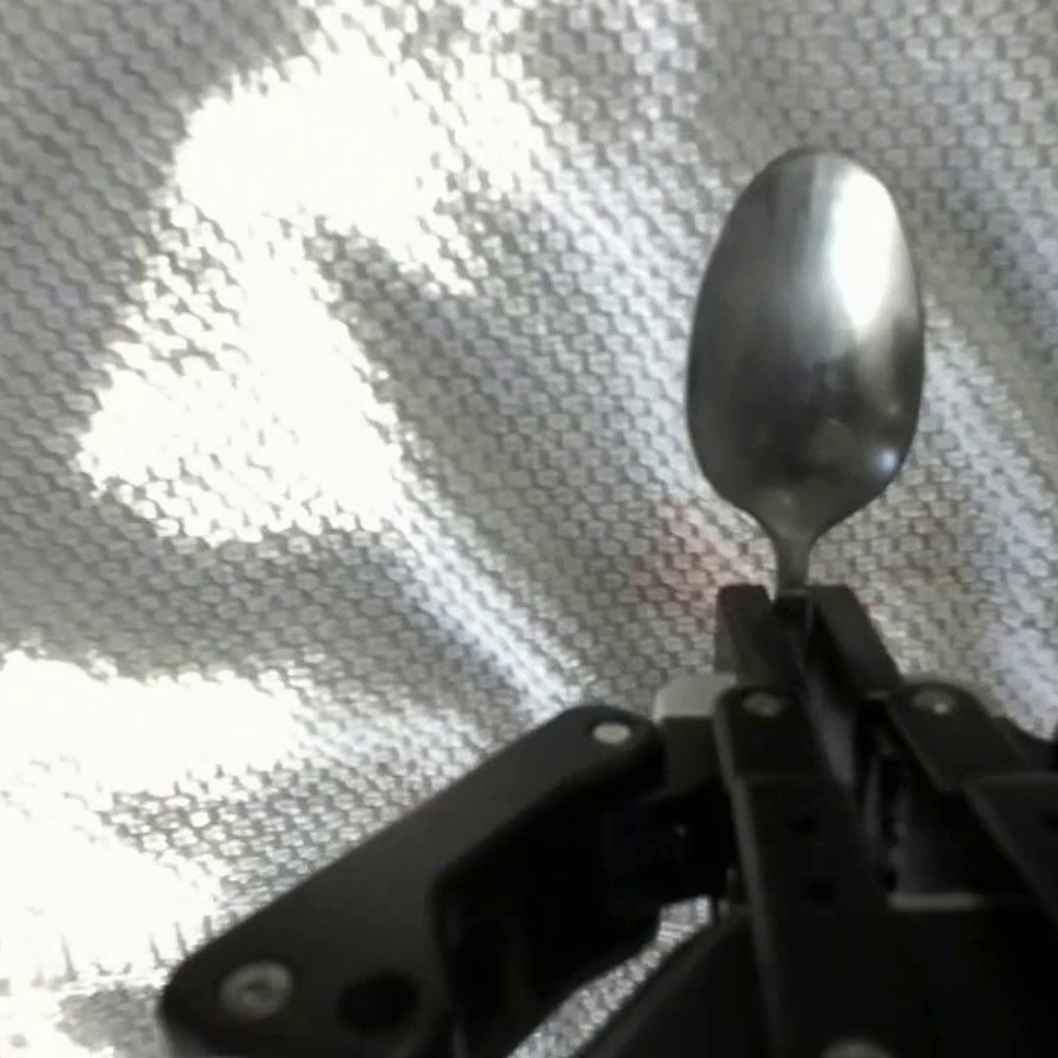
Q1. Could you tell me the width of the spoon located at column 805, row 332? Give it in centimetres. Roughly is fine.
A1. Around 3 centimetres across.

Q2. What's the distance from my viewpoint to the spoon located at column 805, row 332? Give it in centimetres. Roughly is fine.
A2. It's roughly 15 centimetres from the lens.

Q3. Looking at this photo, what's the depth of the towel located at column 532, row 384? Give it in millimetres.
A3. Looks like 196 millimetres.

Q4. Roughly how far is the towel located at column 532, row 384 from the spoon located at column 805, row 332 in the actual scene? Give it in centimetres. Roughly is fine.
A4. About 6 centimetres apart.

